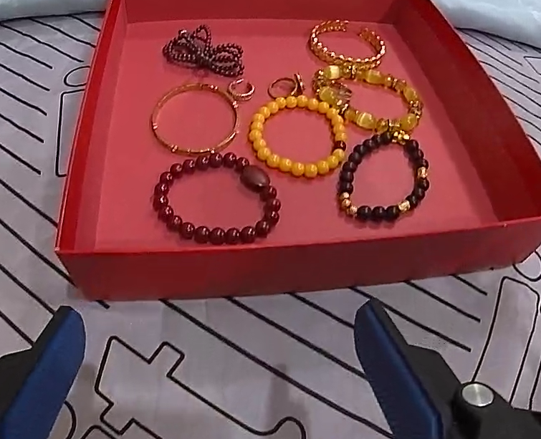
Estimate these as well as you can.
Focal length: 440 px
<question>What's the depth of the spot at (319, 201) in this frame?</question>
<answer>Looking through the camera, the spot at (319, 201) is about 24.0cm away.</answer>
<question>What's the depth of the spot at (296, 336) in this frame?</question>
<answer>Along the camera's viewing axis, the spot at (296, 336) is 19.6cm out.</answer>
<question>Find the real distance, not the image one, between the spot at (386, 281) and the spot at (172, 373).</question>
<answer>The 3D distance between the spot at (386, 281) and the spot at (172, 373) comes to 11.1cm.</answer>
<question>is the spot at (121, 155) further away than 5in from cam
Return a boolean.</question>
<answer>true</answer>
